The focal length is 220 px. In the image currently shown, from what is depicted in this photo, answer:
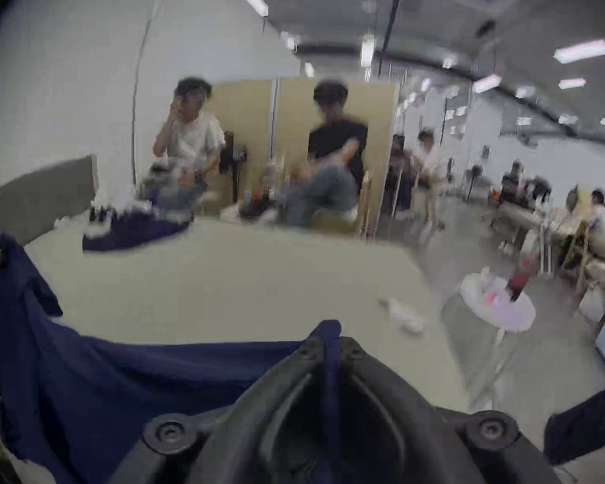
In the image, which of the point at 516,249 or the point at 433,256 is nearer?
the point at 433,256

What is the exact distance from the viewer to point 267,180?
1723mm

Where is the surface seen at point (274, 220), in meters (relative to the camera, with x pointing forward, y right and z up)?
(1.288, -0.160, 0.123)

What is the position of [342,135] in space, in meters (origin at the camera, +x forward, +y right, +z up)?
(1.313, 0.240, 0.684)

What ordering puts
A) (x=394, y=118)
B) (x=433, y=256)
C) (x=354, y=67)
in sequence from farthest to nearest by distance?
1. (x=354, y=67)
2. (x=433, y=256)
3. (x=394, y=118)

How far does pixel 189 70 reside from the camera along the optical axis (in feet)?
5.642

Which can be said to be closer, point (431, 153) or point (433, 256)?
point (433, 256)

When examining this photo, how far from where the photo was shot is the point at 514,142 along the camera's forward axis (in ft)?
15.345

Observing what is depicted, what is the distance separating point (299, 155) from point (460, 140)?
6.600 metres

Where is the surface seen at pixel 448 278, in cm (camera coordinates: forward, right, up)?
(154.4, 118.1, -29.5)

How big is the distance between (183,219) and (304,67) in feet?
21.586

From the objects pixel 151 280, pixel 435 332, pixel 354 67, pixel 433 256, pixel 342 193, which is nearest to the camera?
pixel 435 332

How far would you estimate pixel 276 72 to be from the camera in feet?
12.072

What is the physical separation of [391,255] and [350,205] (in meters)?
0.614

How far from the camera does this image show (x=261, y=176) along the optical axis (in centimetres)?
178.2

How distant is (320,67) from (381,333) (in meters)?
7.320

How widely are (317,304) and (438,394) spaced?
0.324 meters

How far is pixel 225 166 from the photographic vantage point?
175.7 cm

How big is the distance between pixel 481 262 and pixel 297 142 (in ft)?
7.160

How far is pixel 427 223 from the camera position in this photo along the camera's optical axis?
2.923 metres

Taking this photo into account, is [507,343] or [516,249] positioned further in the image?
[516,249]

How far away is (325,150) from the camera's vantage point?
138.8cm

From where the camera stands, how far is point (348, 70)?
5284mm
